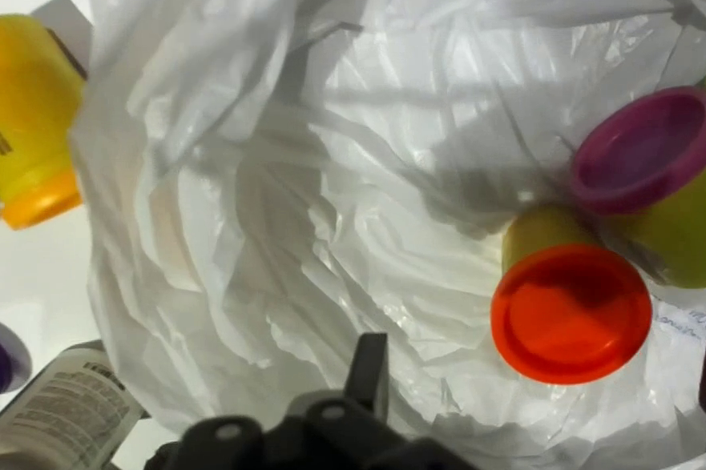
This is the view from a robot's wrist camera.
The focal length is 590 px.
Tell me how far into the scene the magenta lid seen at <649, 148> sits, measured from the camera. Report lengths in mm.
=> The depth is 192 millimetres.
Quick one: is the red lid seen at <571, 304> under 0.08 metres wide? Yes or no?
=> yes
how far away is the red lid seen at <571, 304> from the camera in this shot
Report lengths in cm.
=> It's 17.9 centimetres away.
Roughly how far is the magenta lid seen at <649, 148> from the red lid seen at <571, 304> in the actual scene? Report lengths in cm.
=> Around 5.9 centimetres, point to point.
